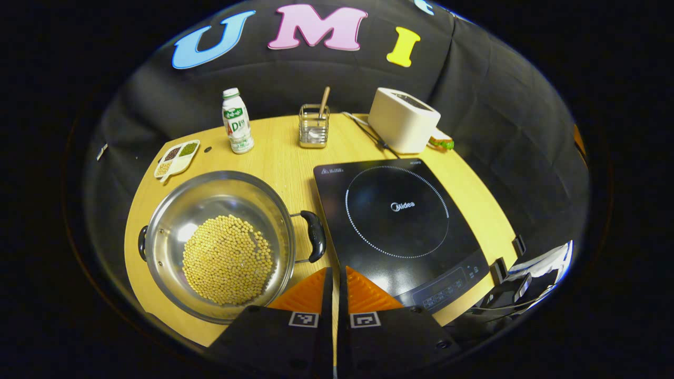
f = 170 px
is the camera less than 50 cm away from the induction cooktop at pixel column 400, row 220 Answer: Yes
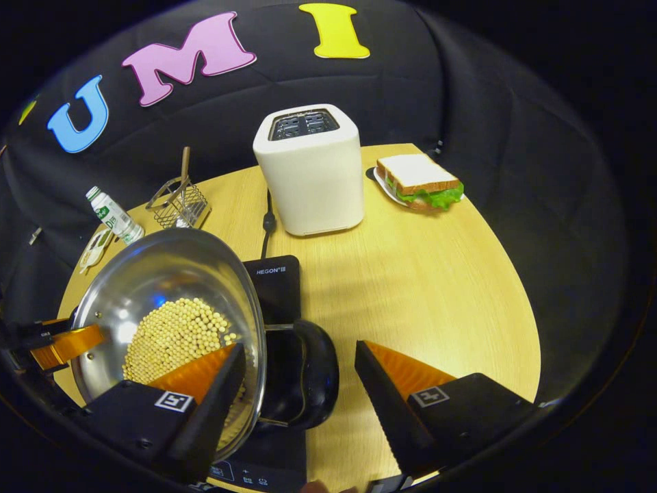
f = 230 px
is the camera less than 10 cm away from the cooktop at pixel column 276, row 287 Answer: No
